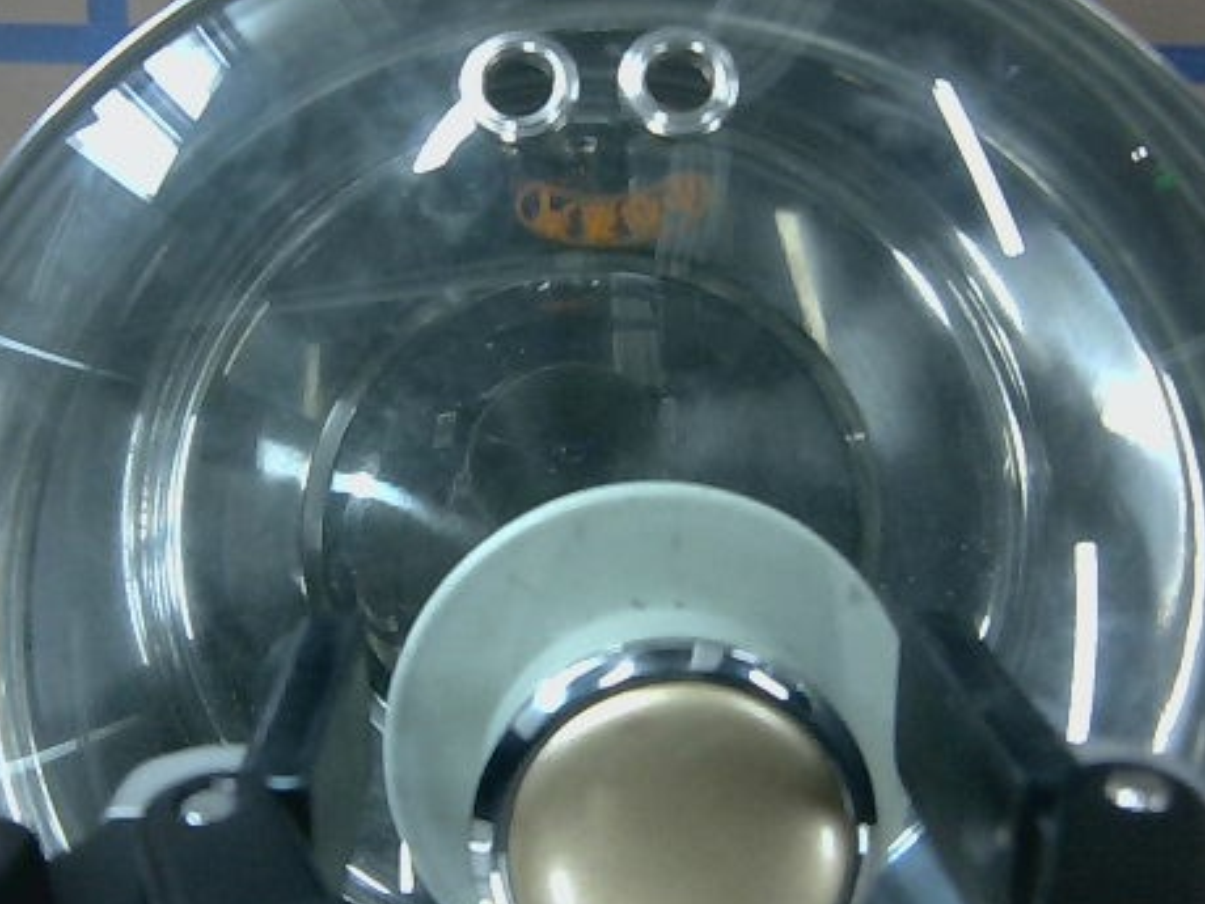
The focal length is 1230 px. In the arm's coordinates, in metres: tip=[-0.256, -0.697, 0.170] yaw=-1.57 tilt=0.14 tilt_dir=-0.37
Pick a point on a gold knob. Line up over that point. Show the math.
Gold knob: pixel (677, 813)
Spot straight below the gripper: (633, 678)
Offset right in the image ~ 0.002 m
Offset up in the image ~ -0.006 m
Image right, in the arm's axes = (cos(yaw), sin(yaw)) = (cos(-1.57), sin(-1.57)) = (0.001, -1.000)
Image up, in the arm's axes = (-sin(yaw), cos(yaw)) = (1.000, 0.001)
Move = offset right * image right + offset up * image up = 0.002 * (0.001, -1.000) + (-0.006) * (1.000, 0.001) = (-0.006, -0.002) m
Target = tip + move = (-0.256, -0.697) + (-0.006, -0.002) = (-0.262, -0.699) m
Length of the move = sqrt((-0.006)**2 + (-0.002)**2) = 0.006 m
Lined up to begin with (within 0.02 m)? 0.006 < 0.02, so yes
